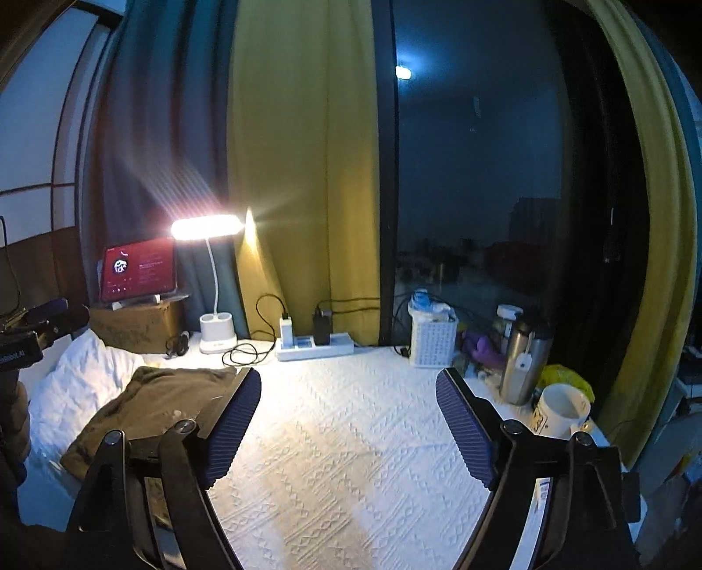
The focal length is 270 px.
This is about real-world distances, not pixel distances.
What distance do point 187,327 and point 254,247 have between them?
0.35 metres

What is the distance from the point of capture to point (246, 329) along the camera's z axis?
70.8 cm

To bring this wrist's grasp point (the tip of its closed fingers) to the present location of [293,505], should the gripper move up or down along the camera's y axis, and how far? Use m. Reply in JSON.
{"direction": "down", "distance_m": 0.228}

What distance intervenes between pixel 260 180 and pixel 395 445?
55.4 cm

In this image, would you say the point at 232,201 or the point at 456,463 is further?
the point at 232,201

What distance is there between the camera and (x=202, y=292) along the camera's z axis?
0.66 m

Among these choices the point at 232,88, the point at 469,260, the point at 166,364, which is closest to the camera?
the point at 232,88

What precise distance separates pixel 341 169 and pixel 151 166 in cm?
51.4

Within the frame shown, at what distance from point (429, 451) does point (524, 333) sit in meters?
0.25

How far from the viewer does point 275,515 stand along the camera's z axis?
0.25m

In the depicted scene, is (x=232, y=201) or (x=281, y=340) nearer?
(x=232, y=201)

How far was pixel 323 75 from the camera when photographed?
1.459ft

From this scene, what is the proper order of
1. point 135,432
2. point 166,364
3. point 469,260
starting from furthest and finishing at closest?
point 469,260 → point 166,364 → point 135,432

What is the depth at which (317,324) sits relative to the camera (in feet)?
2.04

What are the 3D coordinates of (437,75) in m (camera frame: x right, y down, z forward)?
(0.245, -0.625, 0.531)

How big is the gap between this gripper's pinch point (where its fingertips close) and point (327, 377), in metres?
0.45

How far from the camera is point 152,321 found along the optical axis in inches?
21.46

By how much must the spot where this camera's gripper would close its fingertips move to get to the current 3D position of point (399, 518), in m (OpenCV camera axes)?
(0.061, 0.234, 0.120)

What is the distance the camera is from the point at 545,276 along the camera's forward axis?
0.71 metres

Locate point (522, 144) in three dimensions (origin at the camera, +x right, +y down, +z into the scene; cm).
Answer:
(55.6, -49.8, 63.3)

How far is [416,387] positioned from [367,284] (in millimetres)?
246

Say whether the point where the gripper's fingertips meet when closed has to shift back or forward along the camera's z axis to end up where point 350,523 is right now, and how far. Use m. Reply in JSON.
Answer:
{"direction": "forward", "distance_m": 0.117}

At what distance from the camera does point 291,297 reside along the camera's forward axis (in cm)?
64.8

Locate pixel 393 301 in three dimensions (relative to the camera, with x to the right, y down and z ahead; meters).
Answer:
(0.104, 0.004, 0.630)

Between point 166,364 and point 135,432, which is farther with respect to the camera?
point 166,364

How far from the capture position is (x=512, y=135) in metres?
0.62

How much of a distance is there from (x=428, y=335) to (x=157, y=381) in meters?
0.58
